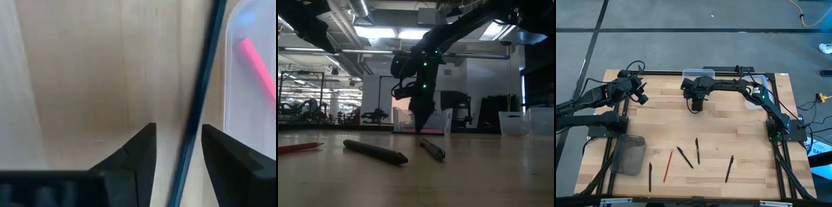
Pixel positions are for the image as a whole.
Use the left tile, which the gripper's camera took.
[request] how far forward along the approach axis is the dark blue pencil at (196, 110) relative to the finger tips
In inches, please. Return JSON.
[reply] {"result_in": 0.5}
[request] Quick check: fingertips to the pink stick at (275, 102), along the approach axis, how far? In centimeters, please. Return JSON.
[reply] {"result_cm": 2.5}
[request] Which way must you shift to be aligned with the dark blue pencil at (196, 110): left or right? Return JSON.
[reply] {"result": "right"}
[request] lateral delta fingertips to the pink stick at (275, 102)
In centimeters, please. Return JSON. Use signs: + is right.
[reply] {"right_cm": 7.0}
